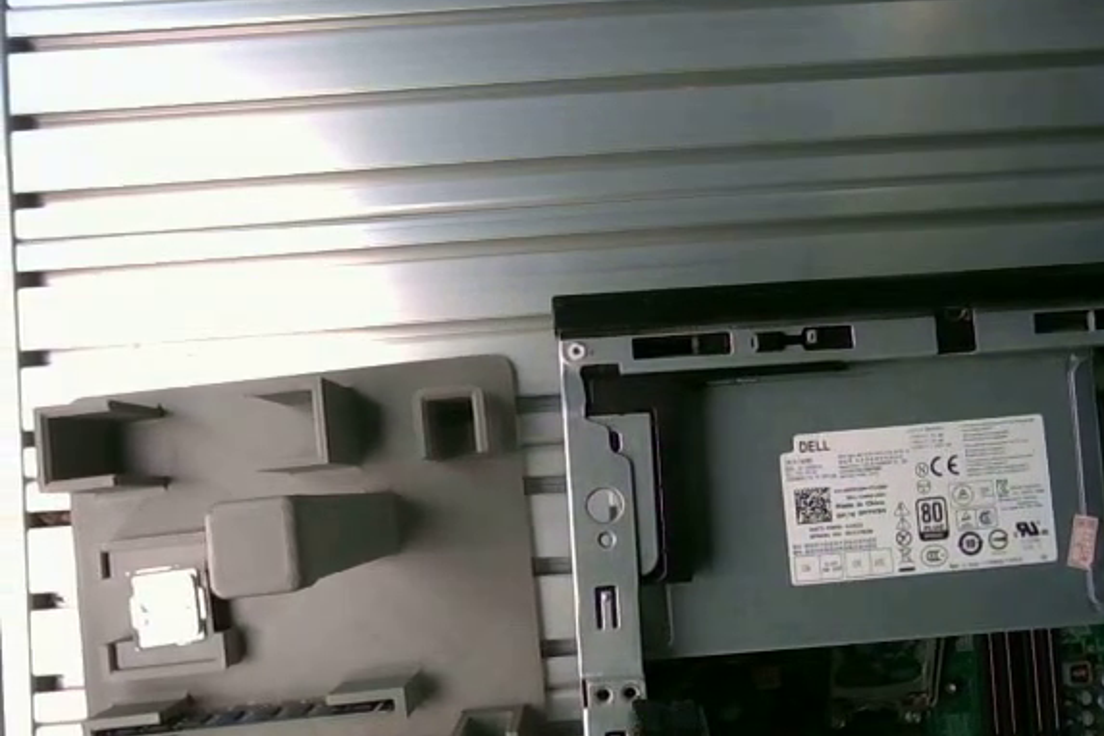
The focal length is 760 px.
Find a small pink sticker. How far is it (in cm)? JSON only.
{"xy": [1081, 534], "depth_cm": 21.7}
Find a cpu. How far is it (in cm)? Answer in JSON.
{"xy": [162, 604], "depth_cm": 35.1}
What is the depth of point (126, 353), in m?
0.374
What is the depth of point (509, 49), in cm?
38.3
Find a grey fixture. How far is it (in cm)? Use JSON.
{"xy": [484, 552], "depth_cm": 36.7}
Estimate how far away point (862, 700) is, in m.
0.347
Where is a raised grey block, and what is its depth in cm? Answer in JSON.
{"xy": [299, 538], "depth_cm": 23.1}
